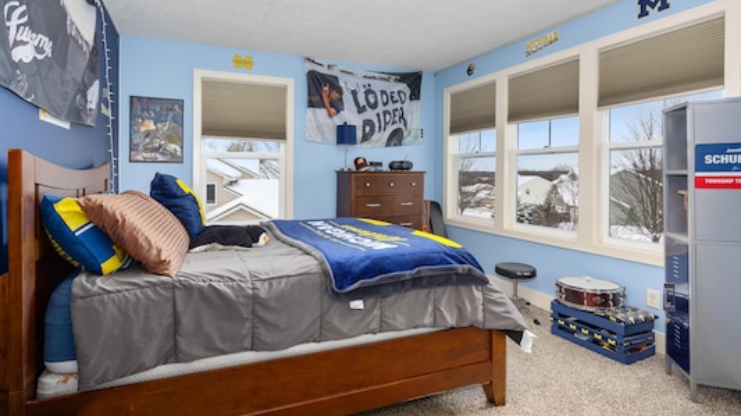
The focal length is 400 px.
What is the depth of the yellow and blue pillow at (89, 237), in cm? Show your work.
Opposite edges: (41, 197), (110, 274)
Physical size ≈ 38.0 cm
Size in pixels = √((110 - 41)² + (274 - 197)²) = 103 px
Depth = focal length × physical size / size in pixels = 400 × 38.0 / 103 = 147.6 cm
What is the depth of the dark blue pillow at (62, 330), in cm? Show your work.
Opposite edges: (69, 275), (70, 373)
Physical size ≈ 33.5 cm
Size in pixels = √((70 - 69)² + (373 - 275)²) = 98 px
Depth = focal length × physical size / size in pixels = 400 × 33.5 / 98 = 136.7 cm
